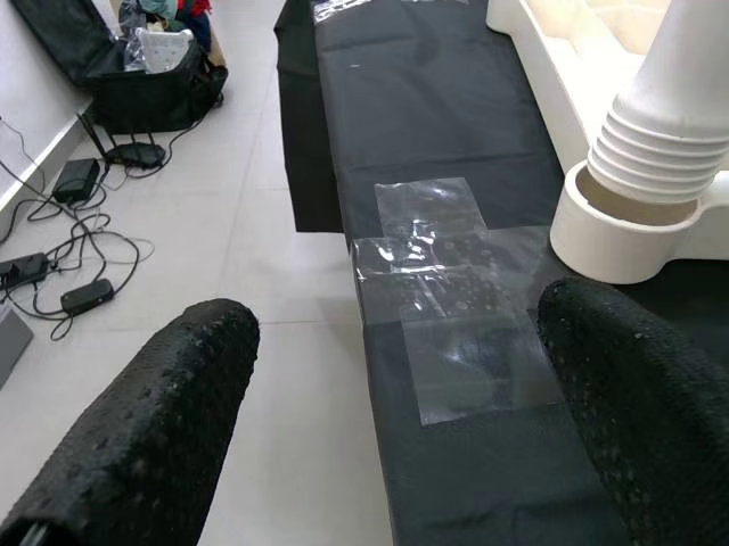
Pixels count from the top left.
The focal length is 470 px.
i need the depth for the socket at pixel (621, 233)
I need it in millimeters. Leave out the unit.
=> 210
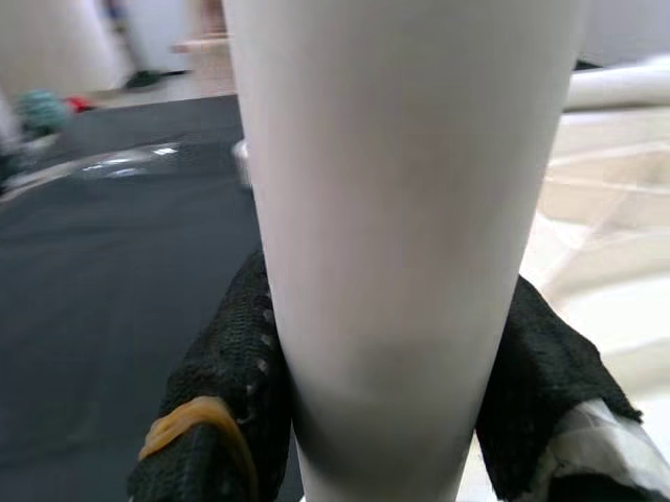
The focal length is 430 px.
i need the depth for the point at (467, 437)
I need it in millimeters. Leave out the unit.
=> 67
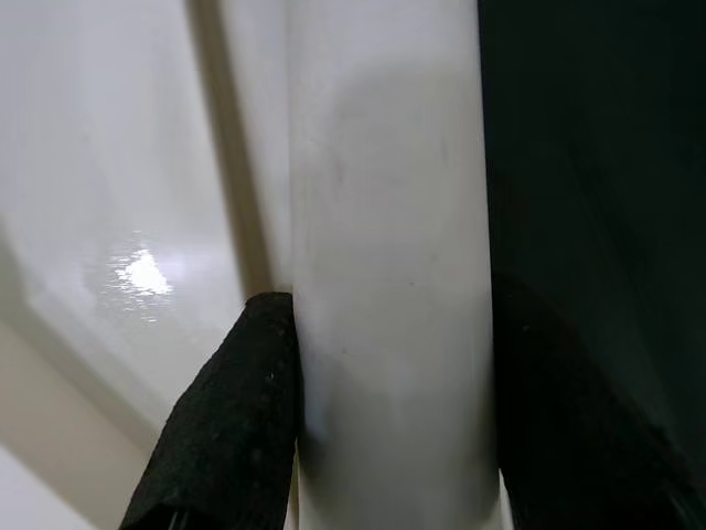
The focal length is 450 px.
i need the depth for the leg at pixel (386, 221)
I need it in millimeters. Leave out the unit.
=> 70
